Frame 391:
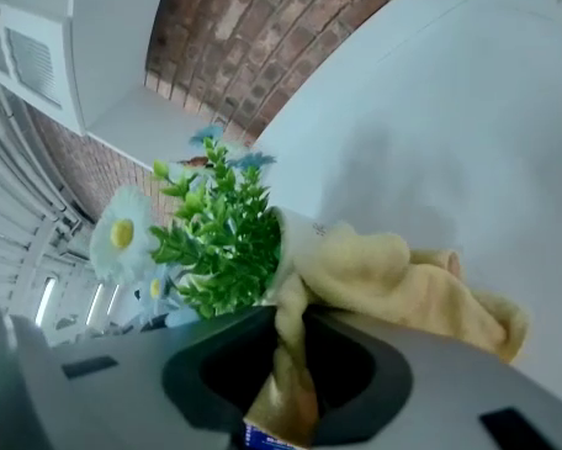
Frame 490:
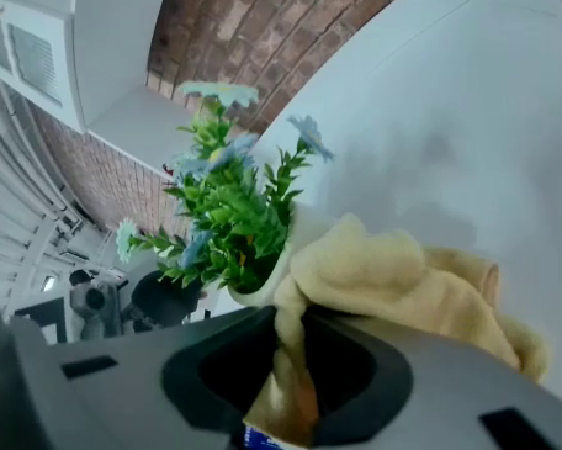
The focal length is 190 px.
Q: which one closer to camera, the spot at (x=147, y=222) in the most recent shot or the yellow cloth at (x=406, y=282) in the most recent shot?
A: the yellow cloth at (x=406, y=282) in the most recent shot
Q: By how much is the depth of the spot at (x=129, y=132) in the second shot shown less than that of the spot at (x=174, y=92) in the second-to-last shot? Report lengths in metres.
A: 0.134m
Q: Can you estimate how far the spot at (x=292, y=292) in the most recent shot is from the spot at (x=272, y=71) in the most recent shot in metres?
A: 0.560m
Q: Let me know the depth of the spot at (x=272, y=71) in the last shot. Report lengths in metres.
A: 0.421m
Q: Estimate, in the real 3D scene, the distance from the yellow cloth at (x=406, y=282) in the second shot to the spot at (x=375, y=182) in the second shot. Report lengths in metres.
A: 0.124m
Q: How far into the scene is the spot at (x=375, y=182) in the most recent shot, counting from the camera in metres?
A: 0.183m
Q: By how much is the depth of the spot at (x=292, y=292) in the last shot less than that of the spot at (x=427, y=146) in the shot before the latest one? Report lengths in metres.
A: 0.042m
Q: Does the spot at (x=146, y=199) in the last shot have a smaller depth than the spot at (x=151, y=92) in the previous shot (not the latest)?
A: no
